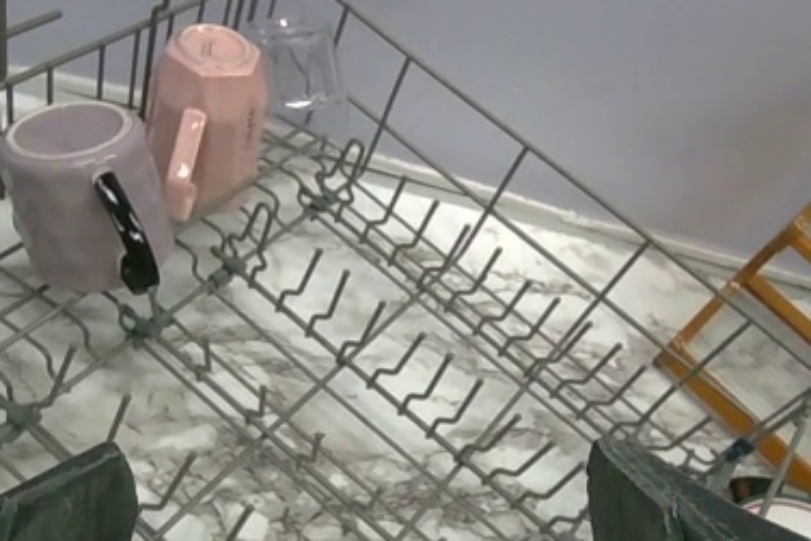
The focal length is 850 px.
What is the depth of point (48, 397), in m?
0.513
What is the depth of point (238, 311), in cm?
61.1
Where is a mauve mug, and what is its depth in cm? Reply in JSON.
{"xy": [80, 197], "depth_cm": 46.4}
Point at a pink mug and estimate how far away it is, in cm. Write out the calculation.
Pixel: (203, 117)
Edge pixels: (207, 24), (207, 210)
Apparent span = 210 - 24 = 186 px
Physical span: about 12.2 cm
Depth = focal length * physical span / apparent span = 850 * 12.2 / 186 = 55.8 cm
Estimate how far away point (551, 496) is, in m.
0.636
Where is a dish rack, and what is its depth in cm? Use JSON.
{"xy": [415, 386], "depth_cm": 65.3}
